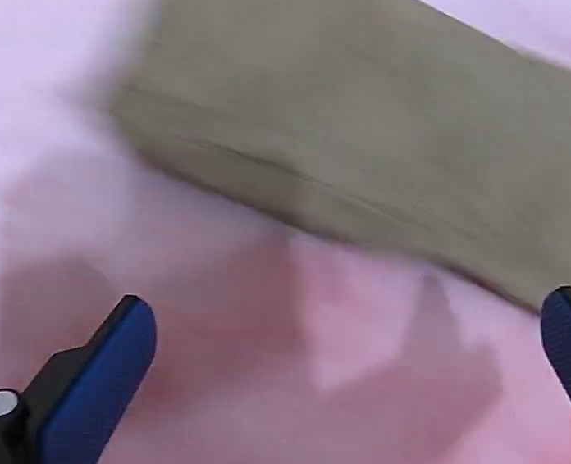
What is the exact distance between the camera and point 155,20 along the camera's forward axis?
14.8 cm

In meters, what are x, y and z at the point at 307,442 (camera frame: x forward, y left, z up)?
(0.126, -0.004, -0.056)

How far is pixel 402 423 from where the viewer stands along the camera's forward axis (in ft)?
0.442

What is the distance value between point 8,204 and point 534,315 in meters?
0.172

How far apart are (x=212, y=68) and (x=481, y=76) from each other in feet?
0.348

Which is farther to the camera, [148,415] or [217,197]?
[217,197]

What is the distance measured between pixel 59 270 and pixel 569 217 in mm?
175

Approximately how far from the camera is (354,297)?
0.147m

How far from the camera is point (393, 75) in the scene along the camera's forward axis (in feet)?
0.554

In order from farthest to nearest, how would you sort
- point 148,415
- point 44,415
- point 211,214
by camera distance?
point 211,214 → point 148,415 → point 44,415

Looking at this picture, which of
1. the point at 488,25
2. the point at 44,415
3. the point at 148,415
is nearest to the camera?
the point at 44,415

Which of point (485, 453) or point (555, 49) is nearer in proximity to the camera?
point (485, 453)

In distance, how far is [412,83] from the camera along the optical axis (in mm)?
170

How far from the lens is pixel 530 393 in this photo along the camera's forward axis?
14.9 centimetres

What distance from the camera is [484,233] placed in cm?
15.7

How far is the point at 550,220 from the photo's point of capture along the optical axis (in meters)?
0.168

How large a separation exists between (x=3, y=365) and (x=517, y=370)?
152 millimetres

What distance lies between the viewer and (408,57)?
0.570 ft

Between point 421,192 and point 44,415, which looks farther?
point 421,192

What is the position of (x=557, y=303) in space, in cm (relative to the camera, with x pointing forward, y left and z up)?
(10.1, -6.0, -1.8)

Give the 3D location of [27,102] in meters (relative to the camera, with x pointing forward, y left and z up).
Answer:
(0.140, 0.082, 0.037)

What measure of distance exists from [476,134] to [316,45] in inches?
2.59
